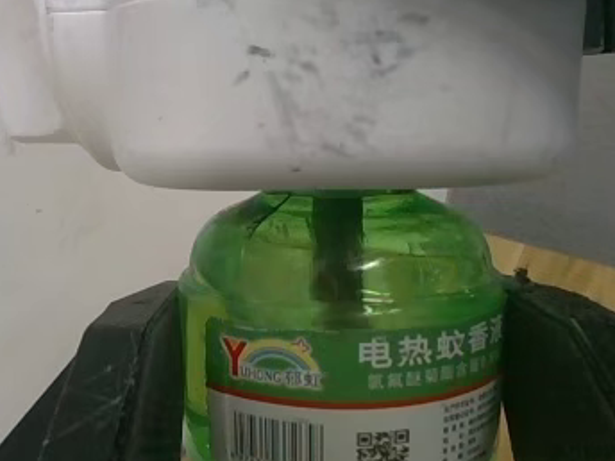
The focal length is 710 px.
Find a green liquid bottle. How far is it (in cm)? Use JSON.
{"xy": [340, 352], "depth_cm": 7.8}
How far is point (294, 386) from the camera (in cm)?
7.9
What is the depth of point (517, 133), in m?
0.07
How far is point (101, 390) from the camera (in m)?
0.07
